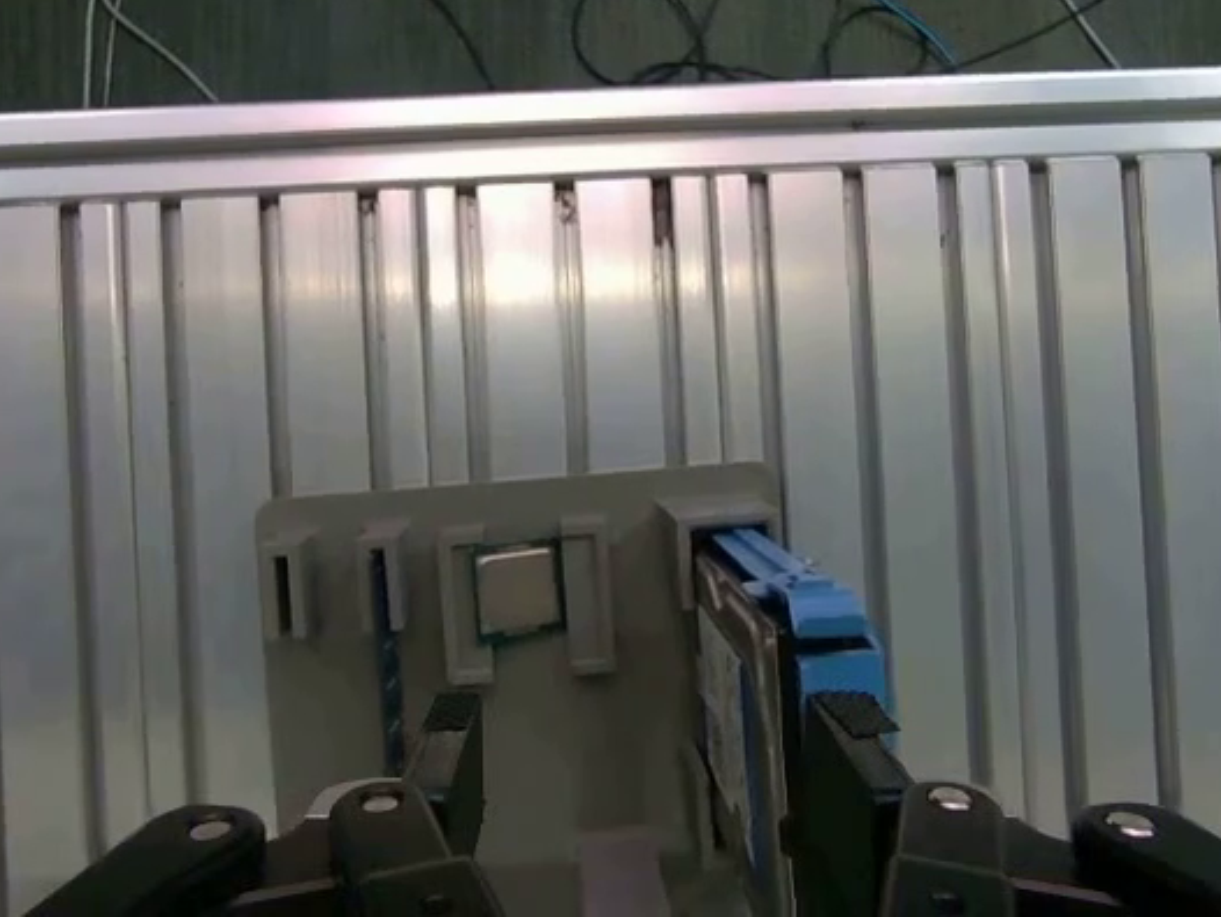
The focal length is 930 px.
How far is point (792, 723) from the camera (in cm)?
21.9
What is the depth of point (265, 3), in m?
1.220
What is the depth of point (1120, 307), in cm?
38.5
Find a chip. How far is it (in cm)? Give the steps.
Pixel: (518, 595)
Edge pixels: (516, 544), (521, 634)
Span in pixels = √((521 − 516)² + (634 − 544)²) = 90 px
Physical span ≈ 3.5 cm
Depth = focal length × physical span ÷ span in pixels = 930 × 3.5 ÷ 90 = 36.2 cm
